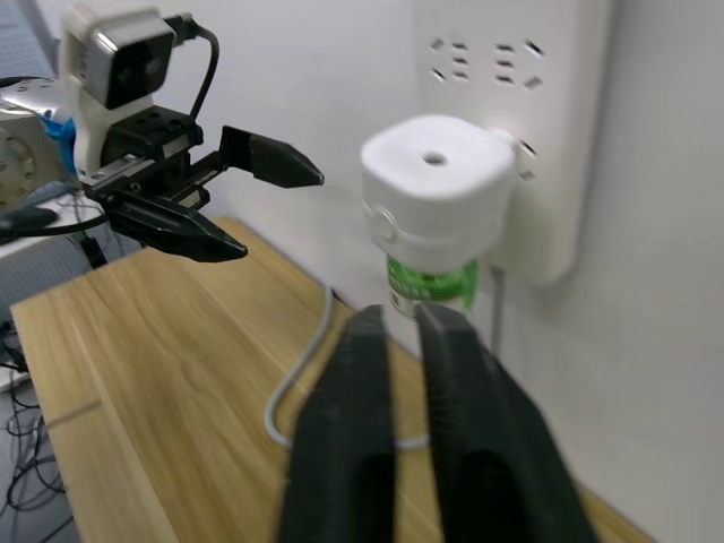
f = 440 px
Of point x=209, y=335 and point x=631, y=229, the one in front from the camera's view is point x=631, y=229.
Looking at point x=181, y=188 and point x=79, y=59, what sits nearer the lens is point x=79, y=59.
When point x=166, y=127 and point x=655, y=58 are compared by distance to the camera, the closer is point x=655, y=58.
